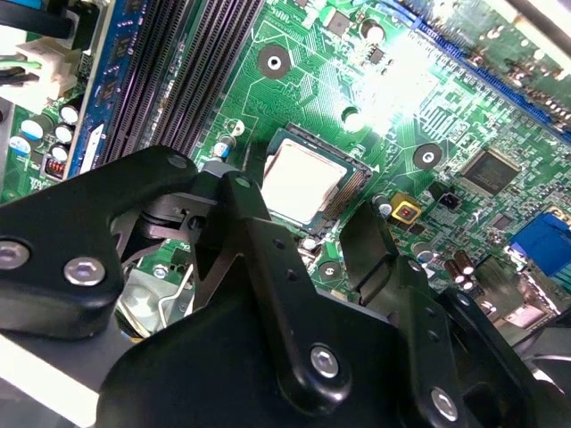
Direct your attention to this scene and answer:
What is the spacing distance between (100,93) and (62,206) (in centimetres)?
5.4

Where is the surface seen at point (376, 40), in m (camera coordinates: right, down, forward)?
(0.031, -0.058, 0.118)

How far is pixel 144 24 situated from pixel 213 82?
0.095 feet

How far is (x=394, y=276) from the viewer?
0.114 meters

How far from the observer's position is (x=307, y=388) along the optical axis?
58 millimetres

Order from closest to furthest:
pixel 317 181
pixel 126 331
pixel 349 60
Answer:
pixel 349 60 → pixel 317 181 → pixel 126 331

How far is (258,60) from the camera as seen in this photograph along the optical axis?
13.0 cm

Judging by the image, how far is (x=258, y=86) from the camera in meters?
0.135

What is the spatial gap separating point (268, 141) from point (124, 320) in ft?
0.415

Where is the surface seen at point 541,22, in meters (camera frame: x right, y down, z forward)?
(0.045, -0.033, 0.061)

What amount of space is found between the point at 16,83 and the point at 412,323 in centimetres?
13.3

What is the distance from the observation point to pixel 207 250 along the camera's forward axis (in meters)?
0.110

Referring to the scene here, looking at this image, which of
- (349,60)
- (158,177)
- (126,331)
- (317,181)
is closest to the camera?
(158,177)

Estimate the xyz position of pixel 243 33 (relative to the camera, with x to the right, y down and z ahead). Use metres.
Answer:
(-0.014, -0.062, 0.121)

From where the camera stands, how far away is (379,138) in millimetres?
147

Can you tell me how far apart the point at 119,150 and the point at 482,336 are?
0.479ft

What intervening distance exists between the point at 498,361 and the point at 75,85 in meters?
0.165

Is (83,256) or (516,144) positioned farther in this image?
(516,144)

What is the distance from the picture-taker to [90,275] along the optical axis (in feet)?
0.204

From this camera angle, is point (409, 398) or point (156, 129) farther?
point (156, 129)

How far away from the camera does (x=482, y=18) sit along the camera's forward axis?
6.9cm

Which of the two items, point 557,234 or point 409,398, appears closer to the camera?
point 409,398

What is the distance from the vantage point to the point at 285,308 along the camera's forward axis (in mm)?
70
